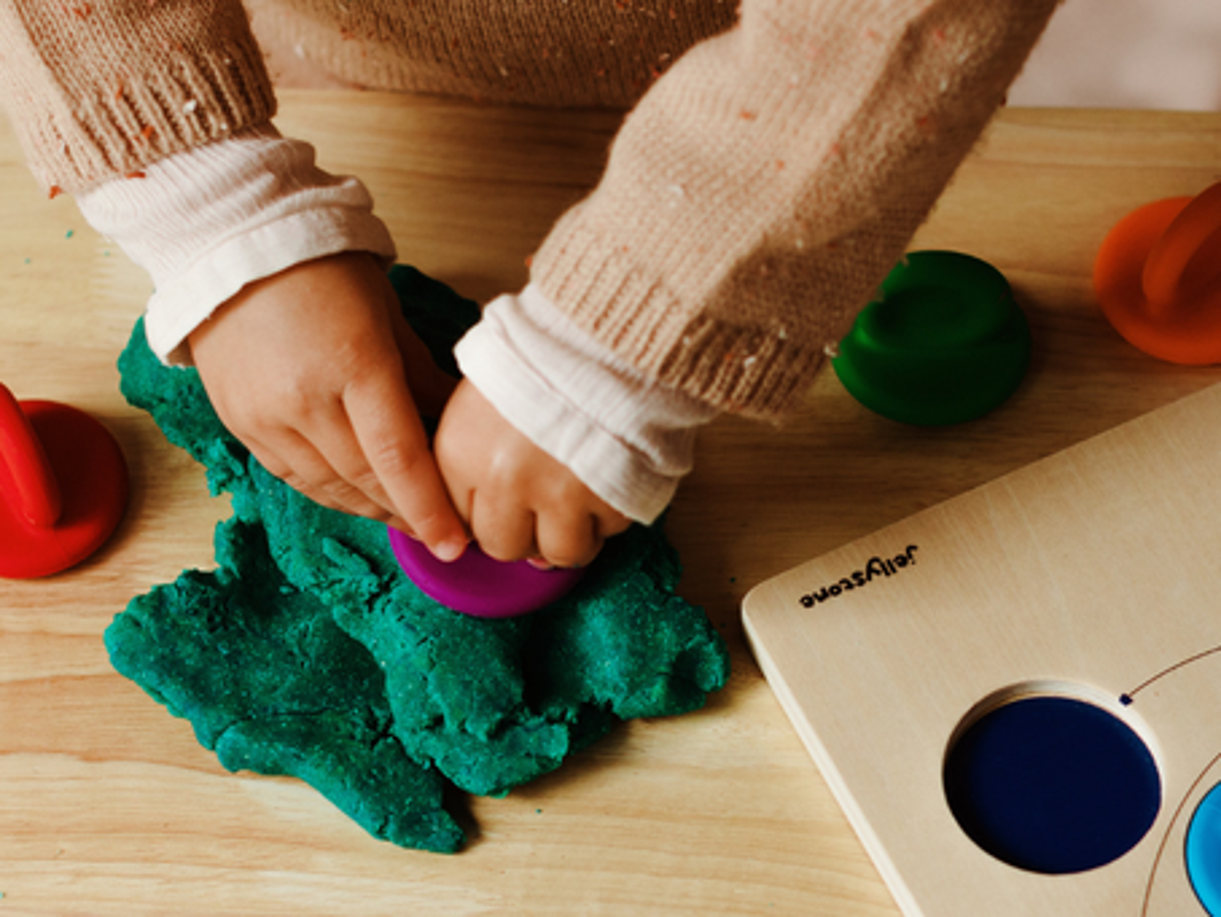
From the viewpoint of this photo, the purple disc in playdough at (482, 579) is 612 mm away.
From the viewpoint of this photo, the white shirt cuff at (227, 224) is 595 mm away.
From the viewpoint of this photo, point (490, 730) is 605 mm away.
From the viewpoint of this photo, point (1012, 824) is 593 mm away.
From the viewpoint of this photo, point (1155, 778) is 593 mm away.
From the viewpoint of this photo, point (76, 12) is 595 mm away.
